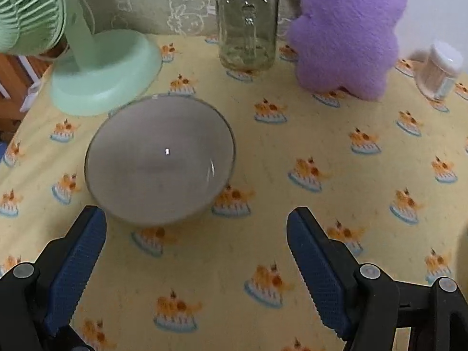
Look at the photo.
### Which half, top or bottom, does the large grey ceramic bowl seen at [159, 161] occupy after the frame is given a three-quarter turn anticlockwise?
top

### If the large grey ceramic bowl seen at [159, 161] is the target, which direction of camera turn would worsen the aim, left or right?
right

